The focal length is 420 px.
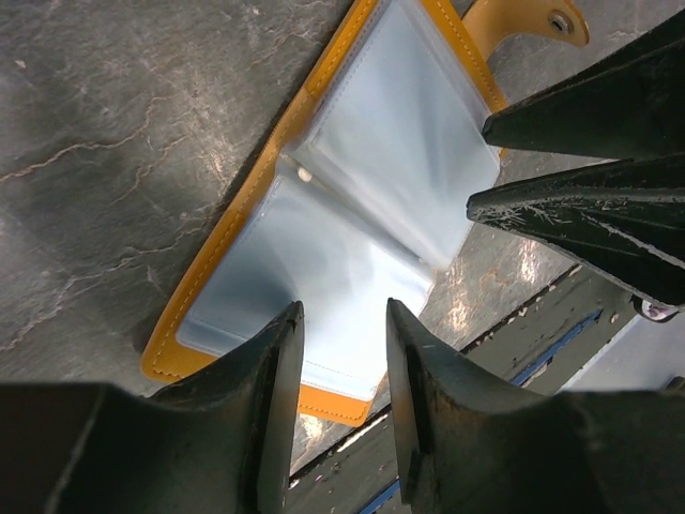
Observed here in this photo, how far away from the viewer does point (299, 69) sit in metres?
0.128

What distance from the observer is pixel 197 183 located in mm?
122

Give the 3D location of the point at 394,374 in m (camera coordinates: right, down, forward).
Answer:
(0.012, 0.032, 0.114)

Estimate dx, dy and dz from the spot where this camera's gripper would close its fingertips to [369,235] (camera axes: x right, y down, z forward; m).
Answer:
(0.010, -0.028, 0.008)

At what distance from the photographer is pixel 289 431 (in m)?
0.108

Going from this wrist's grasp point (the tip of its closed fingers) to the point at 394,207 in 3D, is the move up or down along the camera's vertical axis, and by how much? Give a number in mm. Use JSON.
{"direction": "up", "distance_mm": 39}

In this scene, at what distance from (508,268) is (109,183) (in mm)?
204

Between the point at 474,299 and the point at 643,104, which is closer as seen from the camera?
the point at 643,104

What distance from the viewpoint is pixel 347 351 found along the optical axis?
0.173 metres

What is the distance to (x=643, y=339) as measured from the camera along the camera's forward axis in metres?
0.443

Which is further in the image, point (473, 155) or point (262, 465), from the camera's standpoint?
point (473, 155)

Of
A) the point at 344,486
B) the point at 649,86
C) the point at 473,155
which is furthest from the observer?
the point at 344,486

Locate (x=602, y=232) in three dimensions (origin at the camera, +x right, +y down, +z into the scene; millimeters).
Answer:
(87, -9, 143)

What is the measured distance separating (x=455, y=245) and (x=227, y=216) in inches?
4.11

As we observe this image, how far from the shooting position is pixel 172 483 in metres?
0.046

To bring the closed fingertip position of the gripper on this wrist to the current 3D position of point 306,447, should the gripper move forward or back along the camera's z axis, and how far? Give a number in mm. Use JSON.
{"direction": "forward", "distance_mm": 42}

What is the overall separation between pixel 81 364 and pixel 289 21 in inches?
4.60

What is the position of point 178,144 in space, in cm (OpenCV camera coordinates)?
(-4.7, -3.2, 11.6)

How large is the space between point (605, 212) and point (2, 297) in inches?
6.83

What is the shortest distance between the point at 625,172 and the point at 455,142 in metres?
0.064

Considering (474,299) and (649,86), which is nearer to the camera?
(649,86)

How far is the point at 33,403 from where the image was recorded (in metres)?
0.033

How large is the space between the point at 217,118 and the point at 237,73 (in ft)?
0.045

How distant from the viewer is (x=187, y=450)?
4.9 cm

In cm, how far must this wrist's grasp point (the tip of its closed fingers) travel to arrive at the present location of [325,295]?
1.1

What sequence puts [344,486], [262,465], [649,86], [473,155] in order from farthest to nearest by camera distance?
[344,486] → [473,155] → [649,86] → [262,465]

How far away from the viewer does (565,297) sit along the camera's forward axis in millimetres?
298
